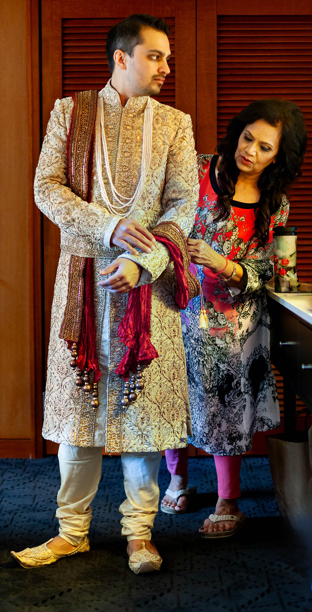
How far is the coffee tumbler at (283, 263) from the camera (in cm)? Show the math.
Edges: (285, 227), (284, 292)
Real size ≈ 20.1 cm
Size in the image = √((285 - 284)² + (292 - 227)²) = 65 px
Focal length ≈ 630 px
Distance from the camera = focal length × real size / size in the image = 630 × 20.1 / 65 = 194.8 cm
